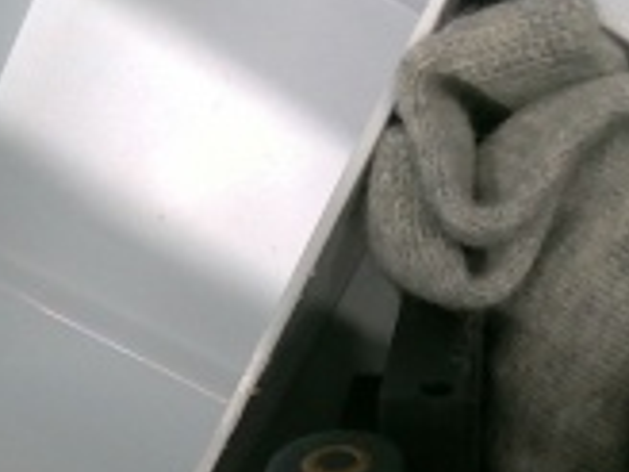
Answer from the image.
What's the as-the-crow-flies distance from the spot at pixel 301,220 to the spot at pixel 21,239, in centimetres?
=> It comes to 4.4 centimetres.
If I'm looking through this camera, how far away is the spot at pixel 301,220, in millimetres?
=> The spot at pixel 301,220 sits about 135 millimetres away.
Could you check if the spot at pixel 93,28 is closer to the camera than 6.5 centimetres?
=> no
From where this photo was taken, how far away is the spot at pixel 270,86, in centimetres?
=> Estimated at 13.3 centimetres.
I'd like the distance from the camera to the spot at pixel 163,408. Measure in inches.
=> I'd estimate 5.1 inches.
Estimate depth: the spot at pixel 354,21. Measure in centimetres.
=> Looks like 13.0 centimetres.
